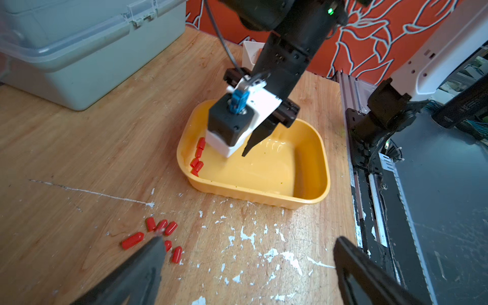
Query: What is the Euclidean distance from the gripper fingertips to the yellow tray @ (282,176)?
Result: Approximately 26cm
Query: Say how the jaws should travel, in their own frame, to arrive at the storage box @ (68,64).
Result: 27cm left / 8cm up / 22cm forward
